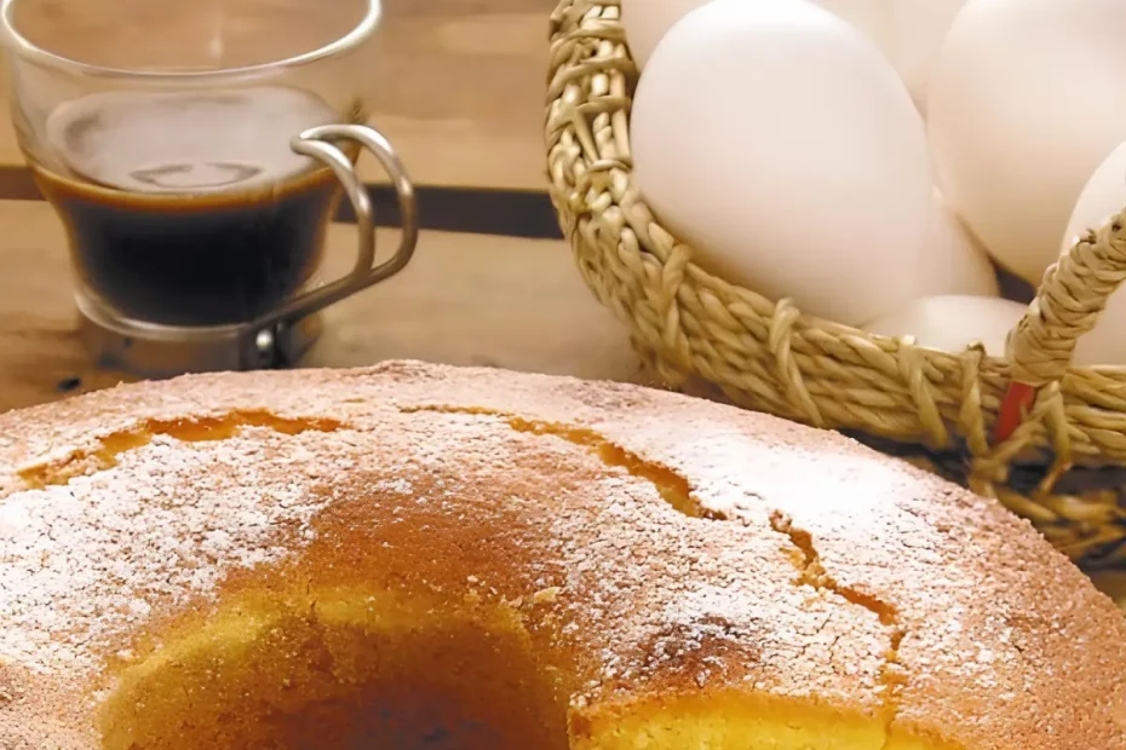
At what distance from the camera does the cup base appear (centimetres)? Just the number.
35.7
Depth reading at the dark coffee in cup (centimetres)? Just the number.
34.3
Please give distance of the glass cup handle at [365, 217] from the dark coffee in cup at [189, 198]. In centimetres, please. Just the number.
3.2
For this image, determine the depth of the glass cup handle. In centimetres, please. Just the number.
35.1
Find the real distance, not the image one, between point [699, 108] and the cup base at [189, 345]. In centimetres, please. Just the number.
10.7
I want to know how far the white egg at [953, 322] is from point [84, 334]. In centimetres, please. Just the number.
16.4
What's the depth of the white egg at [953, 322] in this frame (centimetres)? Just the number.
32.5
